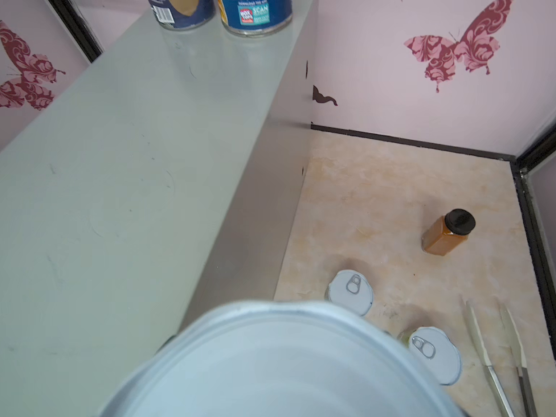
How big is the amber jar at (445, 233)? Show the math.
Actual size ≈ 10.6 cm
Opposite edges: (422, 249), (472, 215)
Apparent size = √((472 − 422)² + (249 − 215)²) = 60 px
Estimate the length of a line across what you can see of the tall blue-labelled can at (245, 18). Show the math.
Actual size ≈ 7.6 cm
Opposite edges: (221, 18), (291, 18)
Apparent size = 291 − 221 = 70 px
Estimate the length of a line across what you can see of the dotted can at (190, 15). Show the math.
Actual size ≈ 6.6 cm
Opposite edges: (154, 15), (213, 15)
Apparent size = 213 − 154 = 59 px
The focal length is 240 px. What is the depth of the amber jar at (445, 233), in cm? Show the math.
Distance = focal length × actual size ÷ apparent size = 240 × 10.6 ÷ 60 = 42.4 cm
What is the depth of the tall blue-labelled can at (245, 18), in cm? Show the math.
Distance = focal length × actual size ÷ apparent size = 240 × 7.6 ÷ 70 = 26.1 cm
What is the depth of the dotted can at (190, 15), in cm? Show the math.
Distance = focal length × actual size ÷ apparent size = 240 × 6.6 ÷ 59 = 26.8 cm
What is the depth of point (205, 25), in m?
0.290
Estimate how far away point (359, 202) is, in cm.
56.6
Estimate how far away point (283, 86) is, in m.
0.245
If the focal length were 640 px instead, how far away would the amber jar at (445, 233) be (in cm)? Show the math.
Distance = focal length × actual size ÷ apparent size = 640 × 10.6 ÷ 60 = 113.1 cm
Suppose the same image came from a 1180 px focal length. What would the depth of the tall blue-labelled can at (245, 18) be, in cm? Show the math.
Distance = focal length × actual size ÷ apparent size = 1180 × 7.6 ÷ 70 = 128.1 cm
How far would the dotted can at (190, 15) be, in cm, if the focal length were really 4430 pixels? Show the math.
Distance = focal length × actual size ÷ apparent size = 4430 × 6.6 ÷ 59 = 495.6 cm
